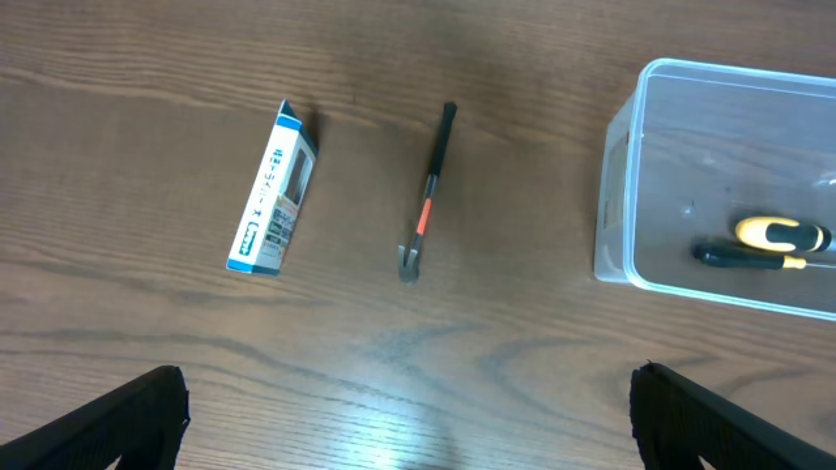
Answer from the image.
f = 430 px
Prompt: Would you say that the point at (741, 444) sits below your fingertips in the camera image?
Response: yes

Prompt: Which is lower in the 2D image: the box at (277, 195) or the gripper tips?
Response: the gripper tips

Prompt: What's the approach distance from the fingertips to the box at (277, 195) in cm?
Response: about 25.6cm

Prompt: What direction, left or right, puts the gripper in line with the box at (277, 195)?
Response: left

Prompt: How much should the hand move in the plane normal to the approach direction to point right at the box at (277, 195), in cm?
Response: 11.7cm to the left, 5.1cm down

